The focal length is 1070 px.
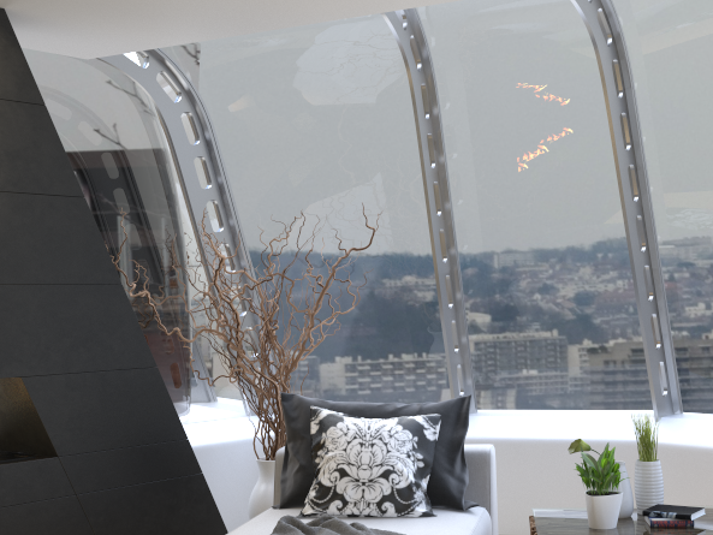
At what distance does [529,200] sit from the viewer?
6.44 meters

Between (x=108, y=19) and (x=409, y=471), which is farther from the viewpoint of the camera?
(x=108, y=19)

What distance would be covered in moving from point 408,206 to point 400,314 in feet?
2.39

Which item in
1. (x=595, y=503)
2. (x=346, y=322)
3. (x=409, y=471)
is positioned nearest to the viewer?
(x=595, y=503)

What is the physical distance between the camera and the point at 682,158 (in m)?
5.89

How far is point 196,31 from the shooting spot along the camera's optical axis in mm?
5600

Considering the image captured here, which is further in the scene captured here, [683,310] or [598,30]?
[683,310]

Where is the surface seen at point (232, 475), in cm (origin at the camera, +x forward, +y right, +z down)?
(671, -78, 132)

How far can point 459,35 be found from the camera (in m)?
6.22

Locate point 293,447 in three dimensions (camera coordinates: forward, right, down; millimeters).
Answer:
(5405, -318, 918)

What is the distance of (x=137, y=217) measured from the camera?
671cm

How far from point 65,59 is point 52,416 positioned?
7.68ft

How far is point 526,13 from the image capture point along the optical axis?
19.7 feet

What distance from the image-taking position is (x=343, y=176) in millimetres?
6846

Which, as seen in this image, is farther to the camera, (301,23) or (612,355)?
(612,355)

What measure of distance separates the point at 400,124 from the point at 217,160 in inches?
52.0

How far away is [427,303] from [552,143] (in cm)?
132

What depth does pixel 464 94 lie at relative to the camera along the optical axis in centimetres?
642

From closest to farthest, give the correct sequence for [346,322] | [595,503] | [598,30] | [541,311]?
1. [595,503]
2. [598,30]
3. [541,311]
4. [346,322]

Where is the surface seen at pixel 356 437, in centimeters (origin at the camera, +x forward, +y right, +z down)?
(506, 0, 81)

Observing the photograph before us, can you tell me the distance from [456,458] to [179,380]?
2.34 metres

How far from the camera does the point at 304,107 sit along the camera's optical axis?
6812mm

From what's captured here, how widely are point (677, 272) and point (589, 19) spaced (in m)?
1.55
